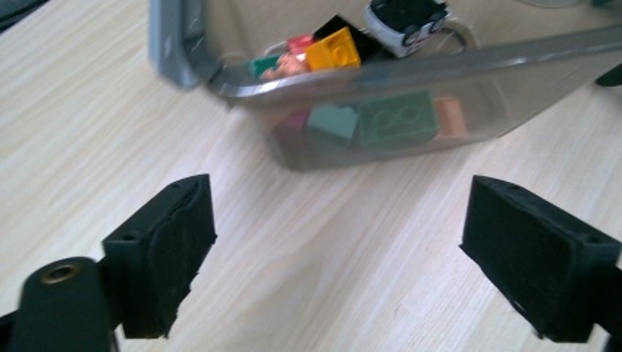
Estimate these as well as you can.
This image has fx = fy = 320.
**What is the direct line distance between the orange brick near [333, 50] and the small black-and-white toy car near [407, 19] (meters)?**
Approximately 0.063 meters.

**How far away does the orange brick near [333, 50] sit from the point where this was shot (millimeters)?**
Close to 220 millimeters.

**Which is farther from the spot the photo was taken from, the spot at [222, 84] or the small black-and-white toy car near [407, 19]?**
The small black-and-white toy car near [407, 19] is the more distant one.

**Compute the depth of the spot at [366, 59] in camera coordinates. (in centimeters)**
I'd estimate 24.7 centimeters.

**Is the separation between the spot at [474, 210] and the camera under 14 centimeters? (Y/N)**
Y.

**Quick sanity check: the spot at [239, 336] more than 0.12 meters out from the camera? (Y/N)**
Y.

